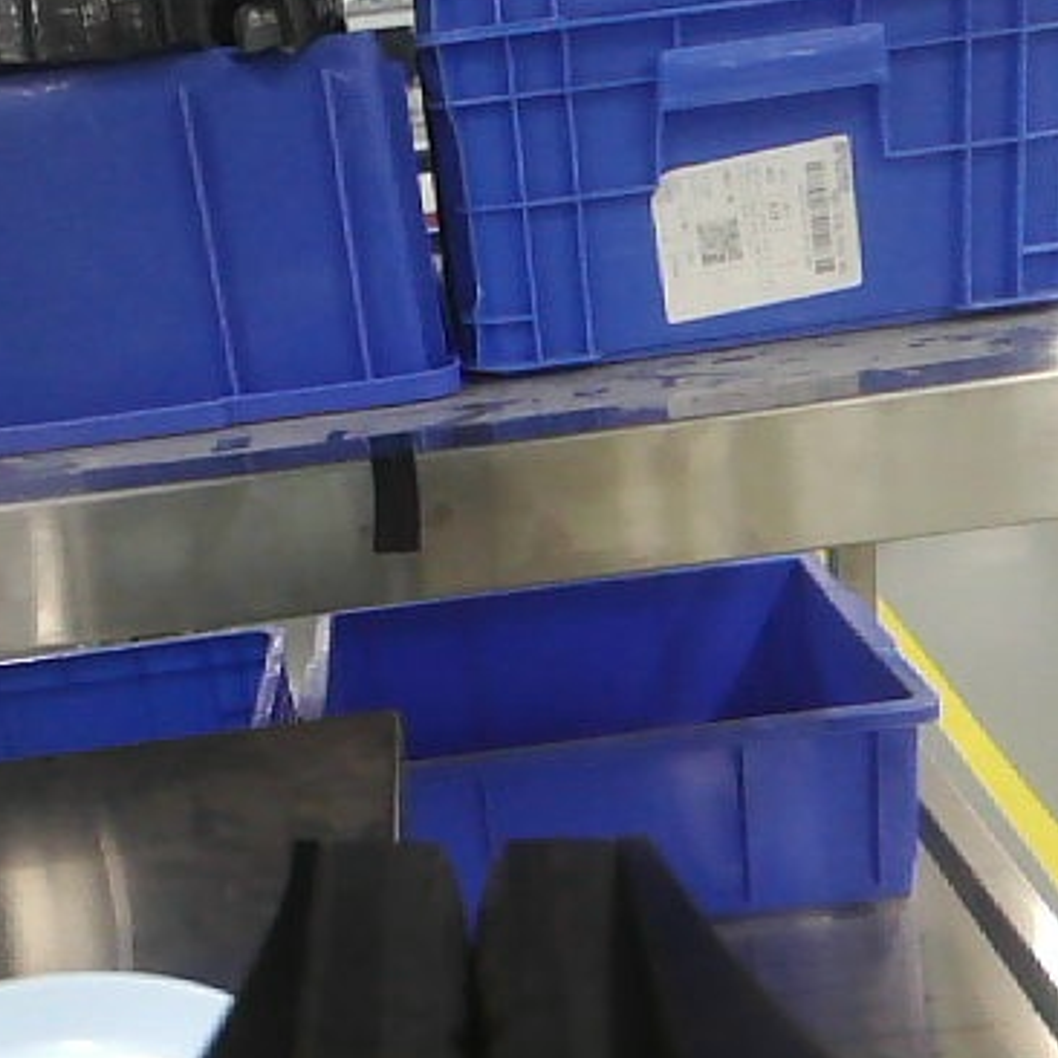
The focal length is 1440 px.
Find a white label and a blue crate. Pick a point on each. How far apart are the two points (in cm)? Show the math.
White label: pixel (753, 215), depth ≈ 70.7 cm
Blue crate: pixel (550, 198), depth ≈ 69.7 cm
Gap across the image ≈ 9.9 cm
Depth gap = 70.7 - 69.7 = 1.0 cm
Distance = √(gap across the image² + depth gap²) = √(9.9² + 1.0²) = 10.0 cm
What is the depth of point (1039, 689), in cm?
237.2
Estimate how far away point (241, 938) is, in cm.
43.2
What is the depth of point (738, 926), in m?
1.114
